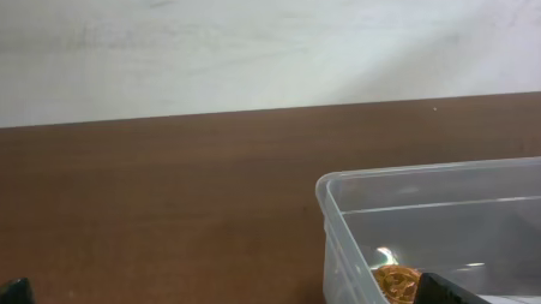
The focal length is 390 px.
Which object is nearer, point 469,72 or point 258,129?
point 258,129

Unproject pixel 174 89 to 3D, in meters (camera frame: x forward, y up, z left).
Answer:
(0.590, 0.096, 0.149)

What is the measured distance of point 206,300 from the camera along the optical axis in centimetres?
29.9

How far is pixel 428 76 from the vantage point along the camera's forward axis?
662 millimetres

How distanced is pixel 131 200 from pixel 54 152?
0.17 metres

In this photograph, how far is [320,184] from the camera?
0.893ft

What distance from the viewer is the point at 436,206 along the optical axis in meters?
0.30

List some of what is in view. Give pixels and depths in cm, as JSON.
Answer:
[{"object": "gold jar", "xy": [395, 285], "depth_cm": 24.7}]

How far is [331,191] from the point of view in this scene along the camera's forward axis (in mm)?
274

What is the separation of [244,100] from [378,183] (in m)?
0.37

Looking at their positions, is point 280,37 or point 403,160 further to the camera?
point 280,37

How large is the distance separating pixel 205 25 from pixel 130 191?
0.27 metres

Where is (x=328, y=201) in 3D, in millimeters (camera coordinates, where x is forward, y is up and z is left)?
(258, -32, -37)

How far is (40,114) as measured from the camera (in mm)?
565

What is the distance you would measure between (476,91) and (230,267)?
55.9cm

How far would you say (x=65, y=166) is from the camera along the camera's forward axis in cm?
46.8

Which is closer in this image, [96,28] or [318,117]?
[96,28]

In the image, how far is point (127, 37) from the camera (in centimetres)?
54.3
